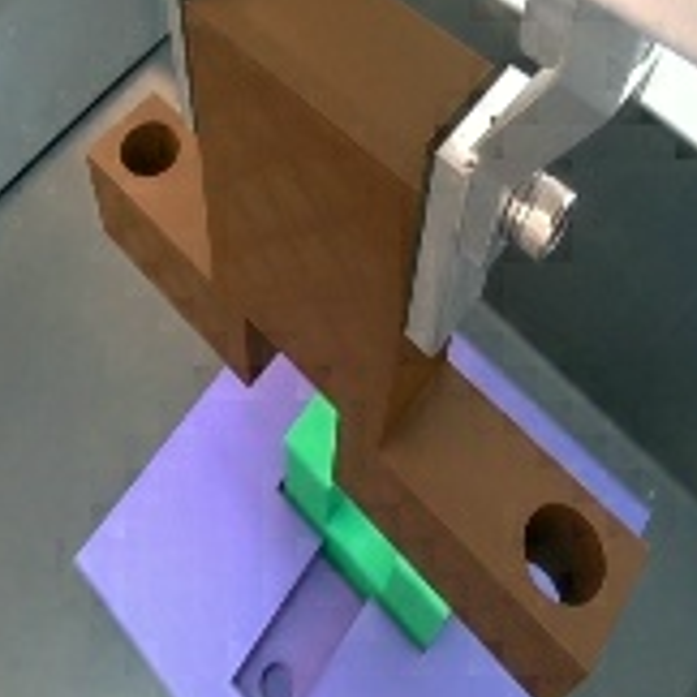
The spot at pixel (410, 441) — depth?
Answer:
It's roughly 18 centimeters from the lens.
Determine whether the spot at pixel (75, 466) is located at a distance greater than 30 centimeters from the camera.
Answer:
yes
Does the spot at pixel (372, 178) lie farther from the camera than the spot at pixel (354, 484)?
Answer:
no
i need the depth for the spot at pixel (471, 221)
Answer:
I'd say 11 centimeters.
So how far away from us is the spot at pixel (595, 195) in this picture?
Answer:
That's 42 centimeters.
